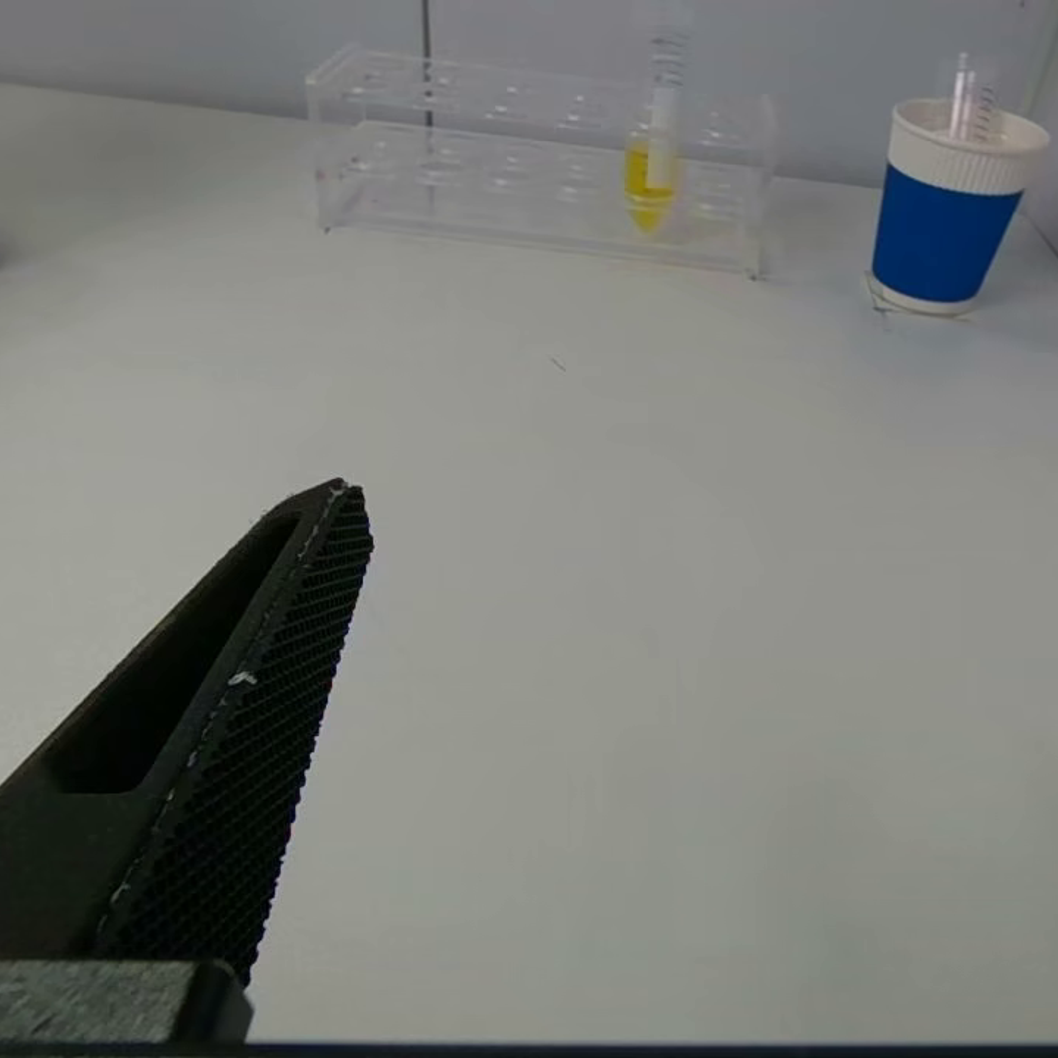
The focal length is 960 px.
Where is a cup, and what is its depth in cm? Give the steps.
Pixel: (951, 181)
Opposite edges: (933, 314), (968, 141)
Size in pixels = sqrt((968 - 933)^2 + (314 - 141)^2) = 177 px
Physical size: about 8.8 cm
Depth = focal length * physical size / size in pixels = 960 * 8.8 / 177 = 47.7 cm
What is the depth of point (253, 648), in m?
0.09
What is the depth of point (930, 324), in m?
0.50
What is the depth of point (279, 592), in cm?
10.2
